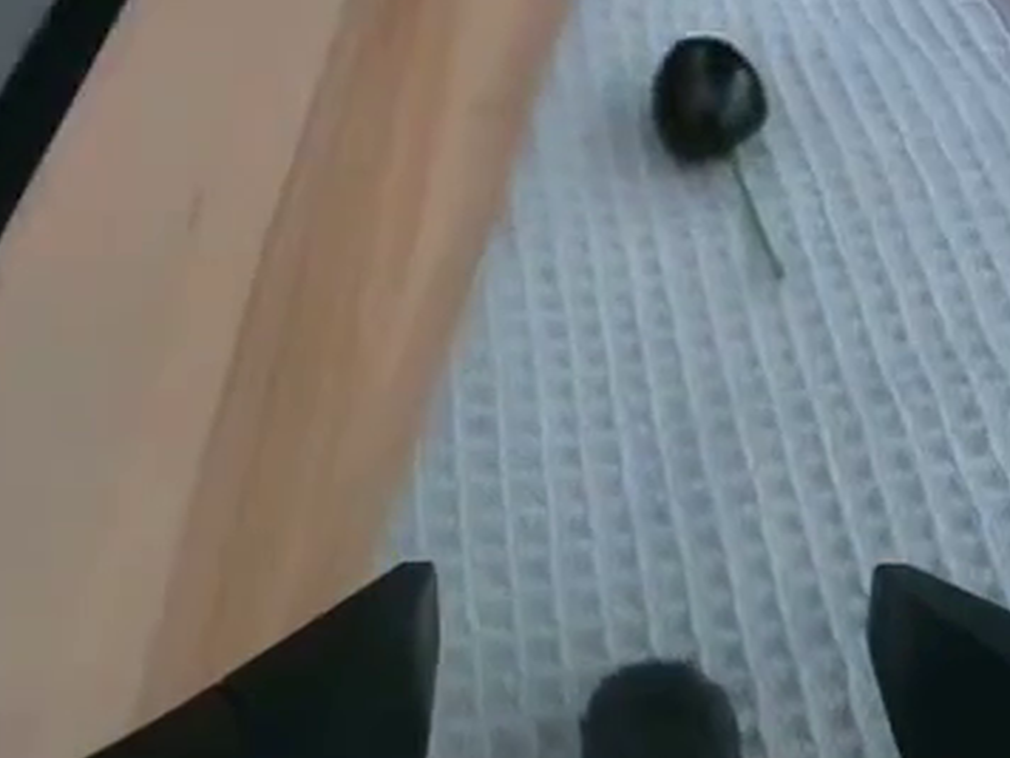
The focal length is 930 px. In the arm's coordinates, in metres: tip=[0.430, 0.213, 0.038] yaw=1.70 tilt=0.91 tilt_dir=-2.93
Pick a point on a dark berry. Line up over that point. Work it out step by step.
Dark berry: pixel (659, 742)
Going straight down, the gripper lands at: (684, 661)
Offset right in the image ≈ -0.004 m
Offset up in the image ≈ -0.012 m
Image right, in the arm's axes = (cos(yaw), sin(yaw)) = (cos(1.70), sin(1.70)) = (-0.129, 0.992)
Image up, in the arm's axes = (-sin(yaw), cos(yaw)) = (-0.992, -0.129)
Move = offset right · image right + offset up · image up = -0.004 · (-0.129, 0.992) + (-0.012) · (-0.992, -0.129) = (0.012, -0.002) m
Target = tip + move = (0.430, 0.213) + (0.012, -0.002) = (0.442, 0.211) m
Distance to move = √(0.012² + (-0.002)²) = 0.012 m
Already lined up (within 0.02 m)? 0.012 < 0.02, so yes
